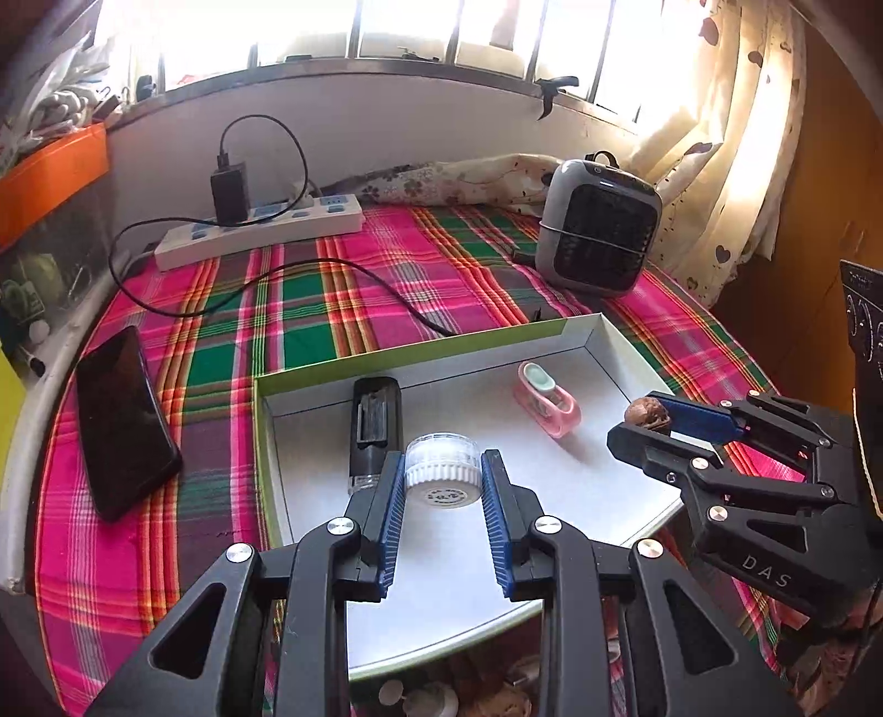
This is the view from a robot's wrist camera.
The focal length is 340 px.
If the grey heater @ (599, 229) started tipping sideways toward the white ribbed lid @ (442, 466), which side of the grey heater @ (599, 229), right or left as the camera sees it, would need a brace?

left

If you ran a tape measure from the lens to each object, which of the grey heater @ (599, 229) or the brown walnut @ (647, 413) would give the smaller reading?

the brown walnut

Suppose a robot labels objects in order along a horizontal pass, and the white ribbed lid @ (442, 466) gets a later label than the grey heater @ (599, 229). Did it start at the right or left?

right

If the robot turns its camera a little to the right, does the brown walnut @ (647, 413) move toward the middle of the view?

yes

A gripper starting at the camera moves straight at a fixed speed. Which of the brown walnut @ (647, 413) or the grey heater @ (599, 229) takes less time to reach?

the brown walnut

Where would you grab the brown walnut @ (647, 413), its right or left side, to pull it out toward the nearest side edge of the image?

right

